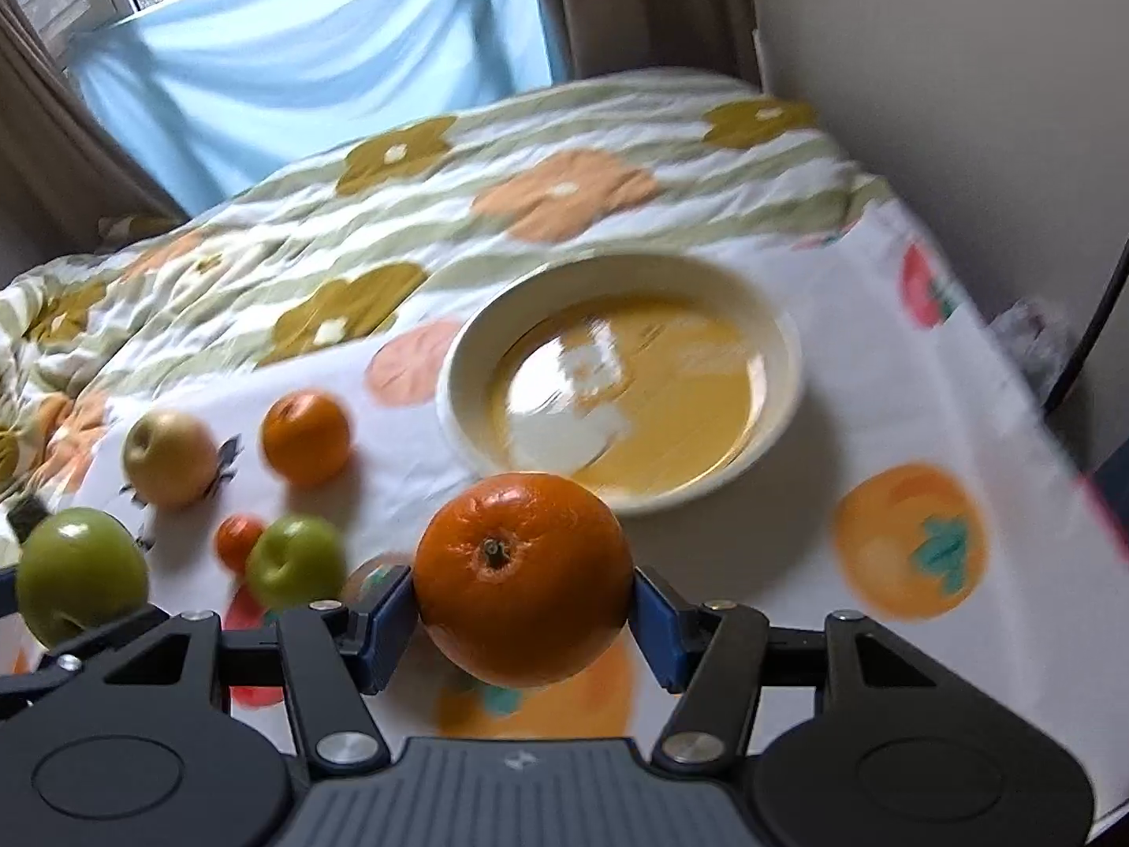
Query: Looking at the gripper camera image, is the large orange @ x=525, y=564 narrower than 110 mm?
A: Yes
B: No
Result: A
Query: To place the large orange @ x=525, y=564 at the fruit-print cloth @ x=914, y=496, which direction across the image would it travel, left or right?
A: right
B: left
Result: A
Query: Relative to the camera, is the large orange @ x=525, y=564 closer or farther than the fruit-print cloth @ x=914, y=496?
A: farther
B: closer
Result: B
